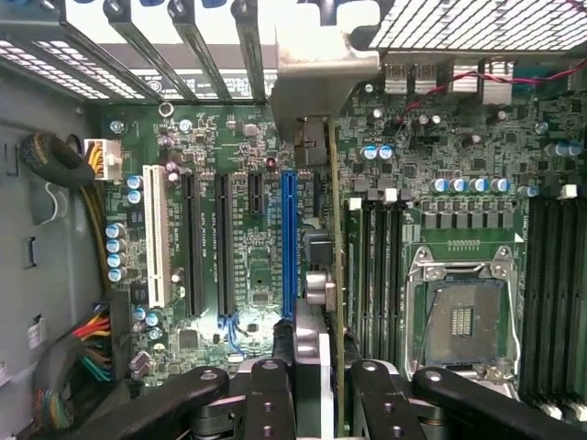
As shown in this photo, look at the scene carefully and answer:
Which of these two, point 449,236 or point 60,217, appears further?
point 449,236

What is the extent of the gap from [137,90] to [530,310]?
279 millimetres

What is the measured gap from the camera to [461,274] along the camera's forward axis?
0.238 m

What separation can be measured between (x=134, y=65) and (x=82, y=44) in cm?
2.7

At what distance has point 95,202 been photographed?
0.706 feet

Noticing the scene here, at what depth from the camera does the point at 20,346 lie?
16.1 centimetres

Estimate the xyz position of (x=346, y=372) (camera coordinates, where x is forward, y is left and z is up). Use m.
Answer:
(0.109, -0.016, -0.045)

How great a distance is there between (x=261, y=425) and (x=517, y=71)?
0.237 m

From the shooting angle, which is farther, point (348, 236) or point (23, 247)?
point (348, 236)

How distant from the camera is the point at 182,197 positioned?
0.223 m

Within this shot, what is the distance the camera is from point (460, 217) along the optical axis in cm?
22.9

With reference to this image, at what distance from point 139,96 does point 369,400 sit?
196 mm

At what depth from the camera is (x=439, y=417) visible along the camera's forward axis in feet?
0.303

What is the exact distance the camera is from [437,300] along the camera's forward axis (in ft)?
0.781

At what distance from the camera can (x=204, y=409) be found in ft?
0.297

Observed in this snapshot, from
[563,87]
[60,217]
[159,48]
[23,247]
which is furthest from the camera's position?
[563,87]

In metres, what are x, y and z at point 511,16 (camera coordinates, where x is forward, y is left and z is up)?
(0.151, -0.093, 0.088)

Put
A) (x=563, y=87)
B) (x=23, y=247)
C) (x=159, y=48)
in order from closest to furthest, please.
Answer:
1. (x=159, y=48)
2. (x=23, y=247)
3. (x=563, y=87)

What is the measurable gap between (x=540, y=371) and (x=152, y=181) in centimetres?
28.5

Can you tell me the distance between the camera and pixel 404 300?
9.38 inches

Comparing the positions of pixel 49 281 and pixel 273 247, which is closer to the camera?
pixel 49 281

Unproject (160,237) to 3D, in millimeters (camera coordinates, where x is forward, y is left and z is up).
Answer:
(215, 79, -8)

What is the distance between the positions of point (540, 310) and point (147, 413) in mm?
257
